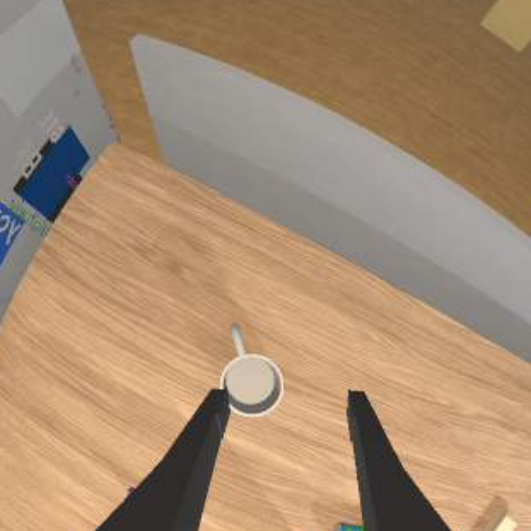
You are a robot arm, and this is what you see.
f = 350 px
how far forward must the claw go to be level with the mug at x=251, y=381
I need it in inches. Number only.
9
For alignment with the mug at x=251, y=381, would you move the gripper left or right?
left
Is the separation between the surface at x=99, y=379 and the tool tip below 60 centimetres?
Yes
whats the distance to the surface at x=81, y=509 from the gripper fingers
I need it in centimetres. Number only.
42
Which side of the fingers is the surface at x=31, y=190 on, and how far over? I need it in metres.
left by 0.33
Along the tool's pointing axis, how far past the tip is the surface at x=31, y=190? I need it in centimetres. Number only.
21
